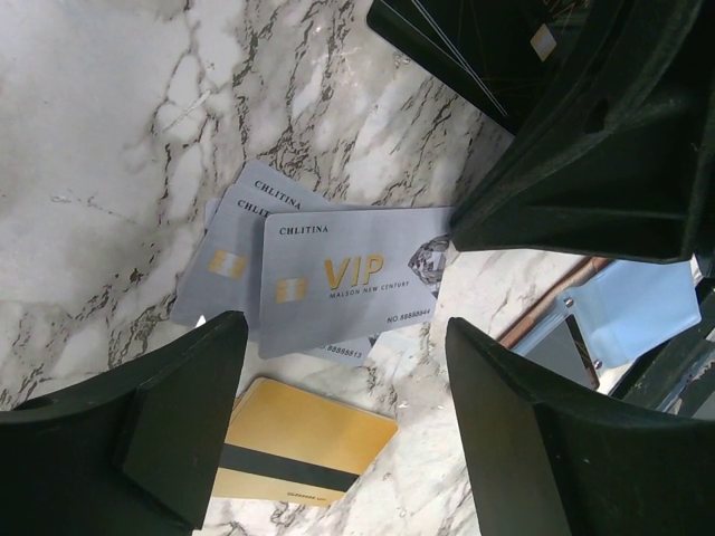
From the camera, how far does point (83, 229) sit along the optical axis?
0.424 feet

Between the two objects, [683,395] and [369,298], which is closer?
[369,298]

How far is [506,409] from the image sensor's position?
0.088 meters

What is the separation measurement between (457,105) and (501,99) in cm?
1.8

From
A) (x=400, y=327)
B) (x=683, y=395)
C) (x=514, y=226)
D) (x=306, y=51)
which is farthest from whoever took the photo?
(x=683, y=395)

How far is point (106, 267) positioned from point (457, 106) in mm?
134

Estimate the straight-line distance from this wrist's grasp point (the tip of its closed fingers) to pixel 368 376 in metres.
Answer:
0.065

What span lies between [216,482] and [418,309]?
11.9cm

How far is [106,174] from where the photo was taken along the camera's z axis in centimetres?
12.6

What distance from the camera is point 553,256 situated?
223 millimetres

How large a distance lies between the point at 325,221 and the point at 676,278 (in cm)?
21.5

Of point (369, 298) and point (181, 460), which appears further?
point (369, 298)

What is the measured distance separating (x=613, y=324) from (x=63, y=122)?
28.4 centimetres

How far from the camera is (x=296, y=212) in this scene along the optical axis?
152 millimetres

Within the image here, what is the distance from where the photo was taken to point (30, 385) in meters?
0.143

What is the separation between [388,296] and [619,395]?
0.258 m

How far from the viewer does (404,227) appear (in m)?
0.174

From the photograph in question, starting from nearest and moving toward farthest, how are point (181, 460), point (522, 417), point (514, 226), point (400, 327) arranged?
point (522, 417), point (181, 460), point (514, 226), point (400, 327)

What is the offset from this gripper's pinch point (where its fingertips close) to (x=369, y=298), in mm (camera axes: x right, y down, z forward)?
(10, -8, 32)

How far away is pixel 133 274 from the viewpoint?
0.463 feet

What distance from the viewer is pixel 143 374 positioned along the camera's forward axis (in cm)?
9.1

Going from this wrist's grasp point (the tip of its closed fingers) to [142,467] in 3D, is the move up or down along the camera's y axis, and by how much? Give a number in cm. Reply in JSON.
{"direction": "down", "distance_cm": 1.8}

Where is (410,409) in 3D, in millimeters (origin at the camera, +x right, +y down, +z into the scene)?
(26, 71, 229)

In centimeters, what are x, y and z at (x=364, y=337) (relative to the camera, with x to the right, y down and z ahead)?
(0.2, 2.8, 19.0)

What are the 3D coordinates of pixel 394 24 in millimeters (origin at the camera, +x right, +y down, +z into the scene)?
(11, -80, 139)

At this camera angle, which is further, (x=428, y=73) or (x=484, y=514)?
(x=428, y=73)

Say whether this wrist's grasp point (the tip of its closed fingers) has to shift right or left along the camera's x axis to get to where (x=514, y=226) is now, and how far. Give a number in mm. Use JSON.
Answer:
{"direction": "right", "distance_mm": 64}
